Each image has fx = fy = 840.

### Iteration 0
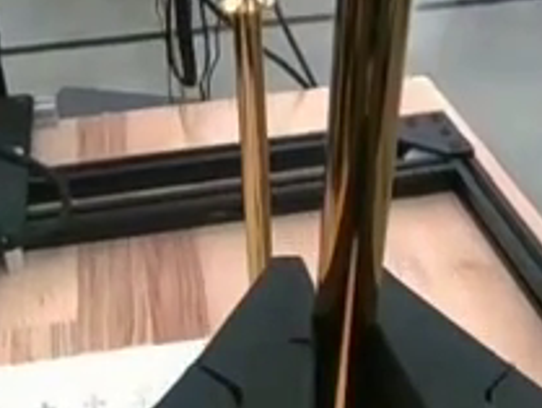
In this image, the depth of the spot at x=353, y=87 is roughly 8.2 cm.
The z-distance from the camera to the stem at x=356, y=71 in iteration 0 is 8.1 cm.

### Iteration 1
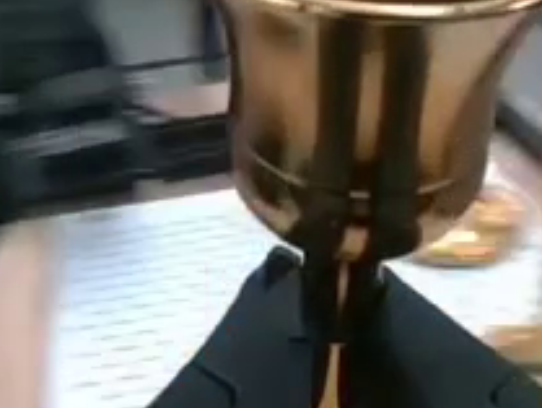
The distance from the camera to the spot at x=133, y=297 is 34.8 cm.
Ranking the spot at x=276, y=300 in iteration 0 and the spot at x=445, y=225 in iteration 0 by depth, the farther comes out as the spot at x=445, y=225 in iteration 0.
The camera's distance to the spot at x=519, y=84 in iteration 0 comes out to 271.7 cm.
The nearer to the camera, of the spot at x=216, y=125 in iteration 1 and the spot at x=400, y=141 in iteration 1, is the spot at x=400, y=141 in iteration 1.
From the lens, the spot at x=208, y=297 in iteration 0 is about 52.1 cm away.
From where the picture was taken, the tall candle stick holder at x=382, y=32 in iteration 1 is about 7.2 cm away.
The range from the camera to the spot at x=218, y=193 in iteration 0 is 59.3 cm.
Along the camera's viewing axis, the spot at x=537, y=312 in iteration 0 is 49.7 cm out.
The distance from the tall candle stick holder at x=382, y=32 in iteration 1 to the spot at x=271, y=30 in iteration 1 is 1.0 cm.
